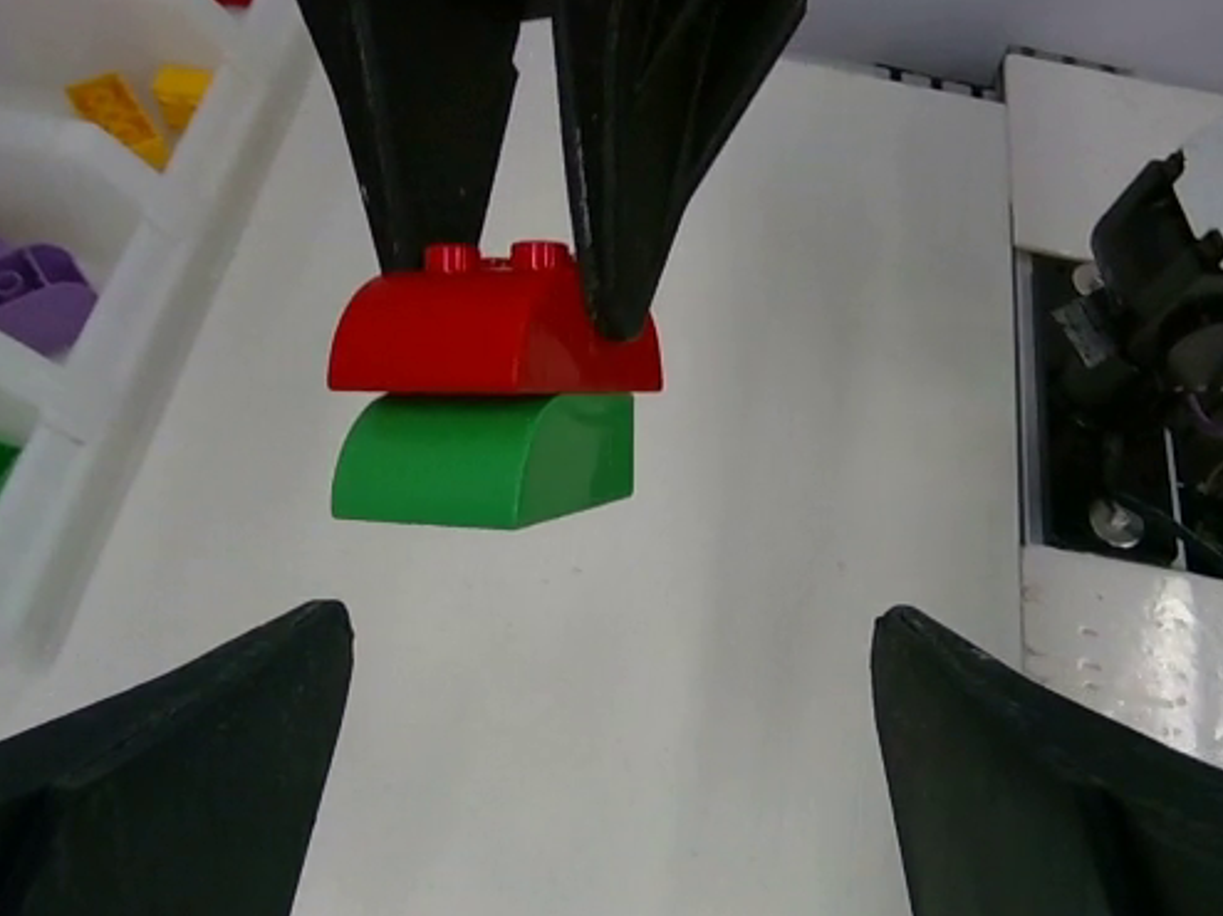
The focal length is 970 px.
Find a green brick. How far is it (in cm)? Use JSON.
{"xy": [486, 459], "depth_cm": 13.4}
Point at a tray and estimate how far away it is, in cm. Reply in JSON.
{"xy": [6, 6], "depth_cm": 52.1}
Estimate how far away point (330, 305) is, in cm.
51.7
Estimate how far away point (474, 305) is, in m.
0.137
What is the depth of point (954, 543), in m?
0.491
